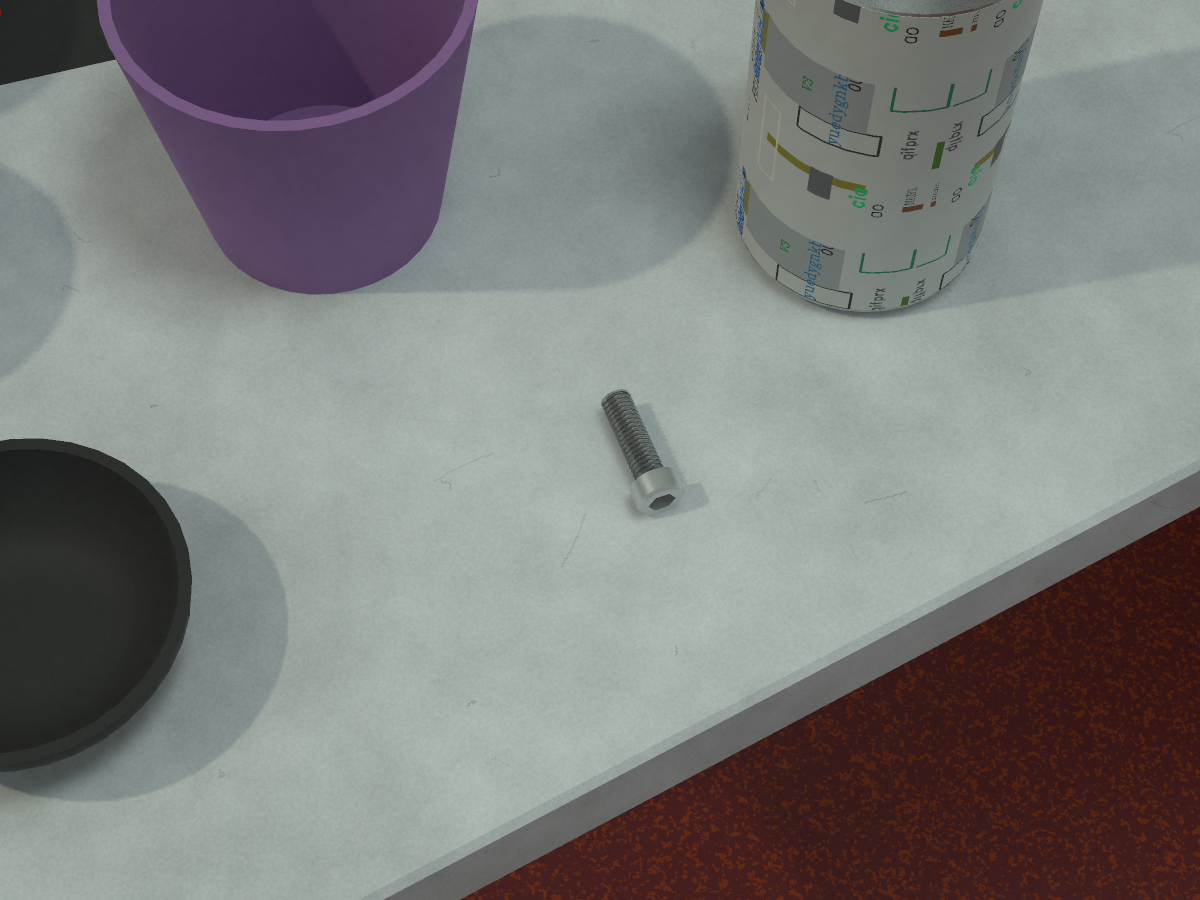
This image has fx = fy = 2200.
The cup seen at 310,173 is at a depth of 52 centimeters.
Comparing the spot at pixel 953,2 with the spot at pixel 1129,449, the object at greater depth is the spot at pixel 1129,449.
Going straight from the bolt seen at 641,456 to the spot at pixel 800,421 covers 4 centimeters.
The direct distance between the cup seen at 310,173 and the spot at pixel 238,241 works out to 5 centimeters.
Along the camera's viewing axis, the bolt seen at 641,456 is 54 centimeters out.
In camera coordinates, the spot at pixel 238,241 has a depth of 56 centimeters.
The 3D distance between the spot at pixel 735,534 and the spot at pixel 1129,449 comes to 10 centimeters.
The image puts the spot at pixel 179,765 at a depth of 51 centimeters.
